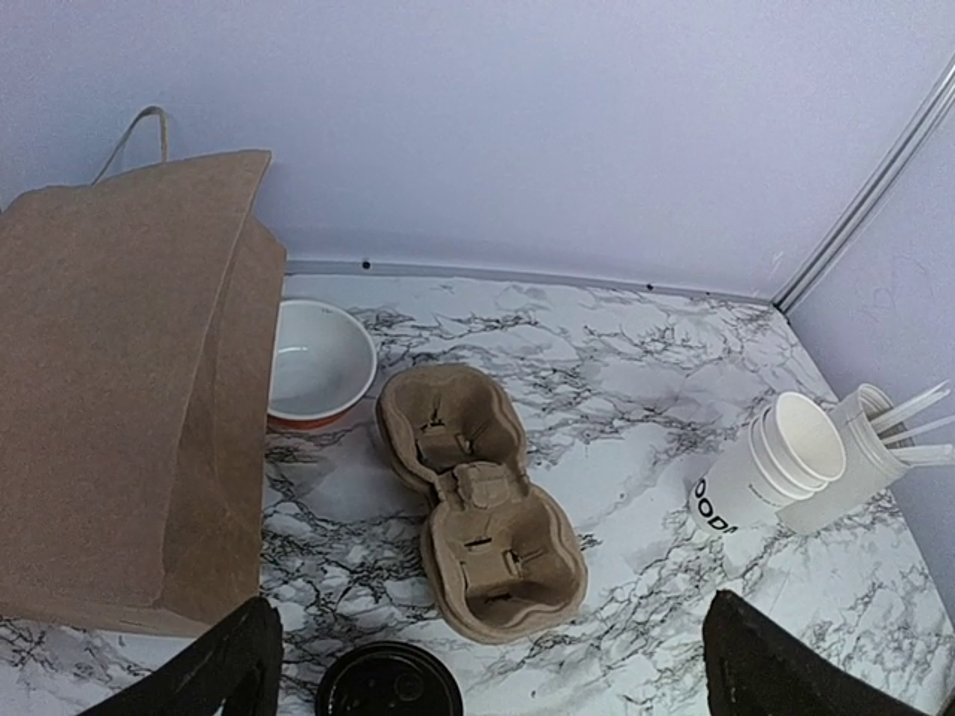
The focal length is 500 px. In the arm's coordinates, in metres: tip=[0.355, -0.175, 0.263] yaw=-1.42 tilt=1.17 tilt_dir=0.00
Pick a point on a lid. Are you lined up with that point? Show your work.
Lid: at (385, 677)
Spot straight below the gripper: (370, 693)
Offset right in the picture: about 0.009 m
Offset up in the picture: about 0.011 m
Picture right, in the arm's axes = (cos(yaw), sin(yaw)) = (cos(-1.42), sin(-1.42)) = (0.150, -0.989)
Picture up, in the arm's axes = (-sin(yaw), cos(yaw)) = (0.989, 0.150)
Move = offset right * picture right + offset up * picture up = 0.009 * (0.150, -0.989) + 0.011 * (0.989, 0.150) = (0.012, -0.007) m
Goal = tip + move = (0.355, -0.175) + (0.012, -0.007) = (0.367, -0.182) m
Length of the move = sqrt(0.012^2 + (-0.007)^2) = 0.014 m
Lined up (within 0.02 m)? 0.014 < 0.02, so yes
